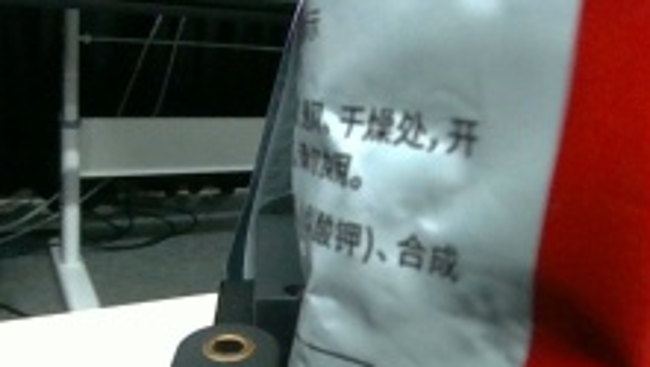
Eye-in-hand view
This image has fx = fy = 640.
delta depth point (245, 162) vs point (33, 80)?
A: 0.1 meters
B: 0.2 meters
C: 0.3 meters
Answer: C: 0.3 meters
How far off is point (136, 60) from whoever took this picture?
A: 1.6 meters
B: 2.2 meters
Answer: A: 1.6 meters
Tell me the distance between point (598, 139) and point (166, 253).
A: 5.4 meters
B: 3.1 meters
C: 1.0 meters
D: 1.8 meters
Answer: D: 1.8 meters
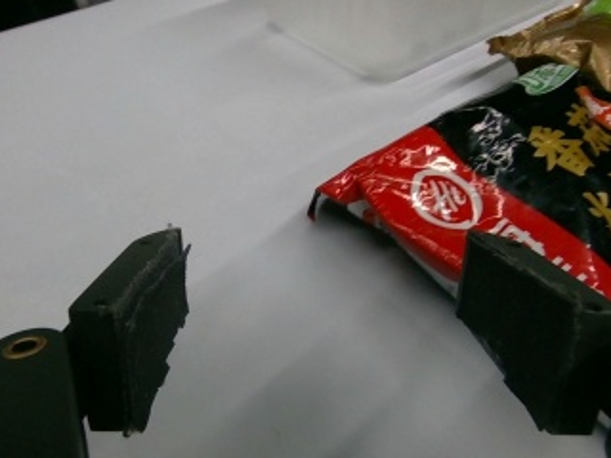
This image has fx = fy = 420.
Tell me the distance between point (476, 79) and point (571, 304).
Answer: 0.2 meters.
